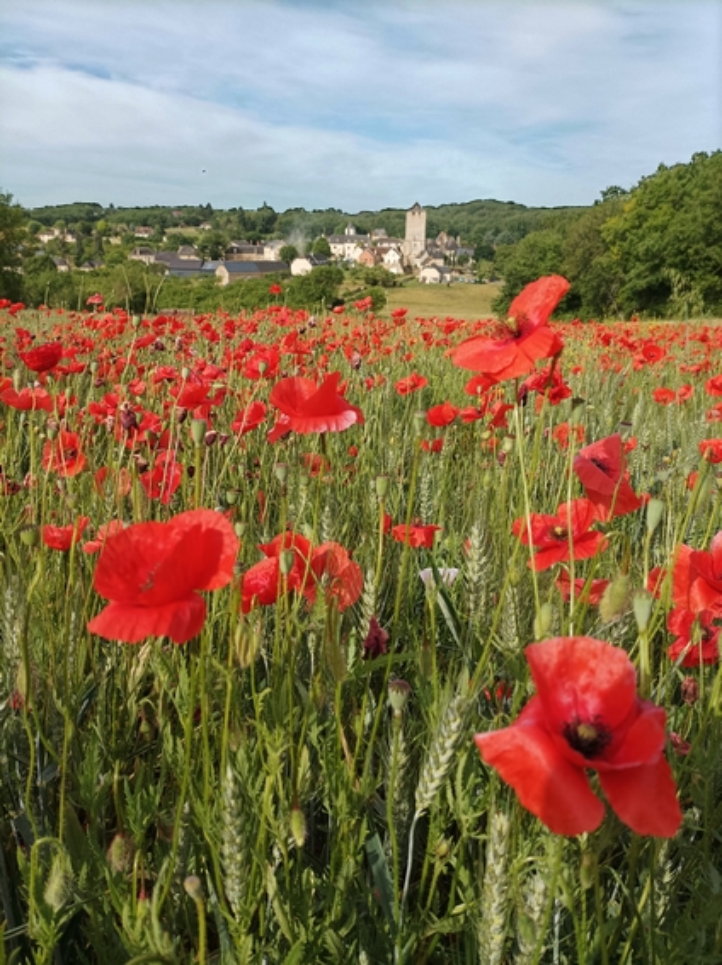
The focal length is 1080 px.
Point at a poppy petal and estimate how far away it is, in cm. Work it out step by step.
Location: (542, 775)
Opposite edges: (499, 730), (593, 829)
Span in the image = √((593 - 499)² + (829 - 730)²) = 137 px
Physical span ≈ 4.4 cm
Depth = focal length · physical span / span in the image = 1080 · 4.4 / 137 = 34.7 cm
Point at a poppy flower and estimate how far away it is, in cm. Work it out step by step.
Location: (586, 742)
Opposite edges: (532, 644), (637, 833)
Span in the image = √((637 - 532)² + (833 - 644)²) = 216 px
Physical span ≈ 7.1 cm
Depth = focal length · physical span / span in the image = 1080 · 7.1 / 216 = 35.5 cm
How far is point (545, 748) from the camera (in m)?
0.354
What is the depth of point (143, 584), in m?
0.357
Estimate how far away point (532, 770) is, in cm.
35.3
